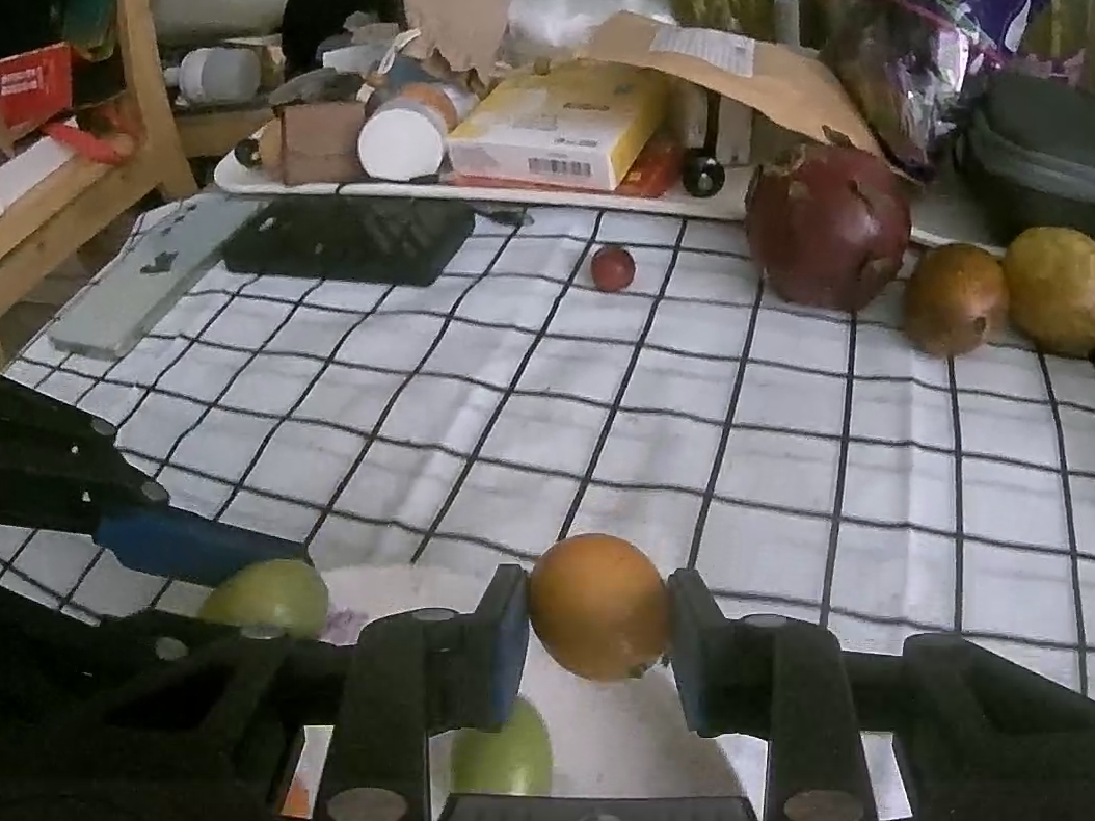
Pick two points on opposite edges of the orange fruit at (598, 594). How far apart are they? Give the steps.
Actual span ≈ 2.8 cm
Opposite edges: (596, 534), (602, 682)
Span in pixels = √((602 − 596)² + (682 − 534)²) = 148 px
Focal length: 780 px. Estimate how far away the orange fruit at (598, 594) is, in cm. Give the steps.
Depth = focal length × actual span / span in pixels = 780 × 2.8 / 148 = 14.8 cm
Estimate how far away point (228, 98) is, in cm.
85.7
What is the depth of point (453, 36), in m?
0.451
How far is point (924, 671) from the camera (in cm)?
8.1
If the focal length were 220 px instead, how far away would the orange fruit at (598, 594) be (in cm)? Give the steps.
Depth = focal length × actual span / span in pixels = 220 × 2.8 / 148 = 4.2 cm
